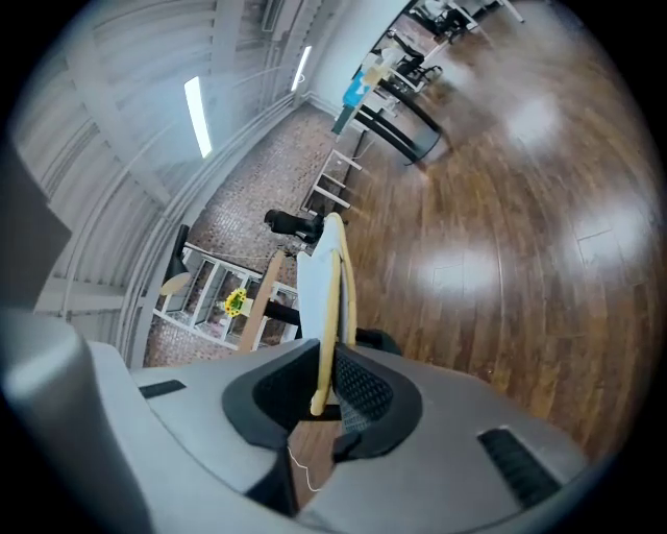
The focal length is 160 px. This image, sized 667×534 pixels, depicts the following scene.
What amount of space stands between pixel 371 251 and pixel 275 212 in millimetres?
1465

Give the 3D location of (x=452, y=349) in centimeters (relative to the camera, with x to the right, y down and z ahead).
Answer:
(50.4, 36.0, 52.2)

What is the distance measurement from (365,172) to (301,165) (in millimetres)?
1690

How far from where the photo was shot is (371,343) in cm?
88.7

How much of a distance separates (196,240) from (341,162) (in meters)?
3.974

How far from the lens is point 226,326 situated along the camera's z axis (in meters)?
1.729

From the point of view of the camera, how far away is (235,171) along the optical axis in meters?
2.741

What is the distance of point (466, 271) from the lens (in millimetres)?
602

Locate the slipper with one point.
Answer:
[326,297]

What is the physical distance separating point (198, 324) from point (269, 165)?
133.95 inches

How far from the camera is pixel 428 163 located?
1096mm

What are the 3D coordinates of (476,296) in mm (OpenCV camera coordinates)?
(598, 135, 516)

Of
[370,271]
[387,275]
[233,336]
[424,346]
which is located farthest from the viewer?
[233,336]

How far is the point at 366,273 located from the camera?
1.390m

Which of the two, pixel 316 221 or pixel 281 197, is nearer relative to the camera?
pixel 316 221

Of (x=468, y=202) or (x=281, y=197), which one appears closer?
(x=468, y=202)

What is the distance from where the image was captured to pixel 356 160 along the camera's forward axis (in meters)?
3.789

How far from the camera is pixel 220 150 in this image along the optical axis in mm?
2212
